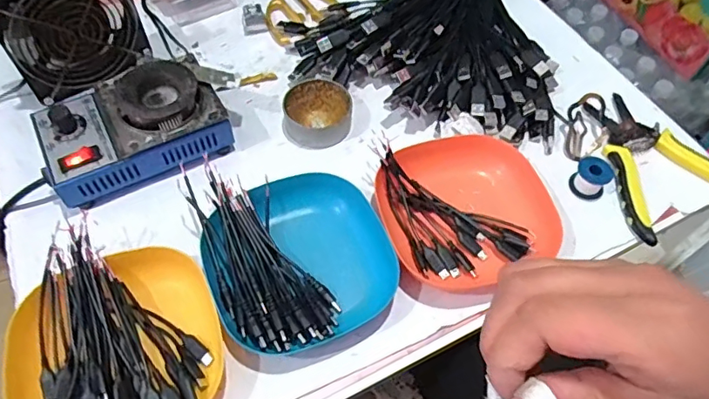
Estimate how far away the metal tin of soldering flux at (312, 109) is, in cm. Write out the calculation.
Edge pixels: (317, 78), (317, 149)
True size ≈ 6.8 cm
Apparent size = 149 − 78 = 71 px
Focal length ≈ 530 px
Distance from the camera = focal length × true size / apparent size = 530 × 6.8 / 71 = 50.8 cm
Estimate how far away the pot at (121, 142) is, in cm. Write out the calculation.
Edge pixels: (42, 174), (222, 102)
True size ≈ 17.1 cm
Apparent size = √((222 − 42)² + (174 − 102)²) = 194 px
Distance from the camera = focal length × true size / apparent size = 530 × 17.1 / 194 = 46.7 cm
